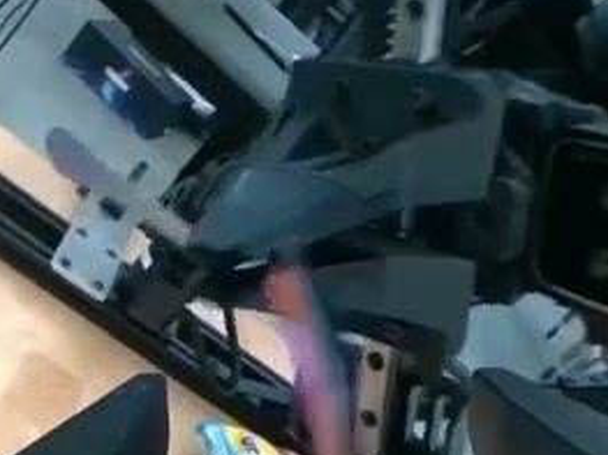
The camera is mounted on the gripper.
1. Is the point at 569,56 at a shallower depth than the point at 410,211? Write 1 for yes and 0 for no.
0
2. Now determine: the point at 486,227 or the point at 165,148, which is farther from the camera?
The point at 165,148
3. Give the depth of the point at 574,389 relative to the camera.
61.2 cm
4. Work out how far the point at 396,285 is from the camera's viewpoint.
18.7 cm
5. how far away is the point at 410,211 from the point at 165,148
294.3 cm
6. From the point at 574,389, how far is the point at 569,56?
41.8 cm
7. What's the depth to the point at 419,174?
18.1 cm
